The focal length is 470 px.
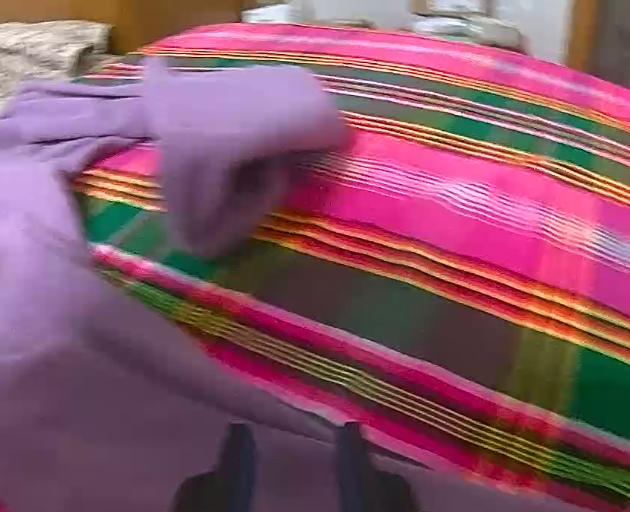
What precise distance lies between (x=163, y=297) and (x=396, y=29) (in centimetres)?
128.0

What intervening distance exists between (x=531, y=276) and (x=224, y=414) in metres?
0.15

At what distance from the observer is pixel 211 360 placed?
16.5 cm

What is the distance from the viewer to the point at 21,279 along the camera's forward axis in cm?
20.8

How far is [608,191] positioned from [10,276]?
363mm

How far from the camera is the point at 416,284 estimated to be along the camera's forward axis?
0.684ft

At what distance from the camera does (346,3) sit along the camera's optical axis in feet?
4.19

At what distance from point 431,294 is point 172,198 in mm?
118

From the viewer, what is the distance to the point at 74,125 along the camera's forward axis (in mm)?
350

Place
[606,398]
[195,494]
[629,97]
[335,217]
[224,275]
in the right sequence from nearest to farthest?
[195,494]
[606,398]
[224,275]
[335,217]
[629,97]

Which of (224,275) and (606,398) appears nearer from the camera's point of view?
(606,398)

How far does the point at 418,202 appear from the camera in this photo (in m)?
0.26

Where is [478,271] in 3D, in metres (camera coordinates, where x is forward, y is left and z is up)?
(0.213, -0.077, -0.006)

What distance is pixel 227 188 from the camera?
0.668 ft

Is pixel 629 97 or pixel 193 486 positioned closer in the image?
pixel 193 486

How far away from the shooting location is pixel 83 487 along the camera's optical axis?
136 millimetres

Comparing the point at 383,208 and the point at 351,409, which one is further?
the point at 383,208

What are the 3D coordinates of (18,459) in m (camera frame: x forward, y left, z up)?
(0.141, 0.114, -0.075)

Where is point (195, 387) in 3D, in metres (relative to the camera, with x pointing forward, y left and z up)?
(0.157, 0.042, -0.046)

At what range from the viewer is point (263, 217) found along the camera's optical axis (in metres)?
0.25

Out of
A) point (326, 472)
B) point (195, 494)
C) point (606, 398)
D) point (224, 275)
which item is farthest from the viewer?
point (224, 275)

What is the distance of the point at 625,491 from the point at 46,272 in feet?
0.89

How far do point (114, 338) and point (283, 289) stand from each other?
78 millimetres
